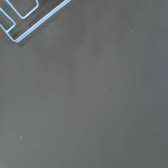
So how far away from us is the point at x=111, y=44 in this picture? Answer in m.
About 0.339 meters.

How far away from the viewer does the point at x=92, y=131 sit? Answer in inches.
It's roughly 13.4 inches from the lens.

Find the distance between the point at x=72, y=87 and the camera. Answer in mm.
Estimated at 340 millimeters.

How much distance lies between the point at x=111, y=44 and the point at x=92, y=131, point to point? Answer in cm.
18.6 centimeters

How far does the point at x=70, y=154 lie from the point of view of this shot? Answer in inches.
That's 13.4 inches.

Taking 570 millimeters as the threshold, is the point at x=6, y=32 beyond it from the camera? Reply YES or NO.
NO.

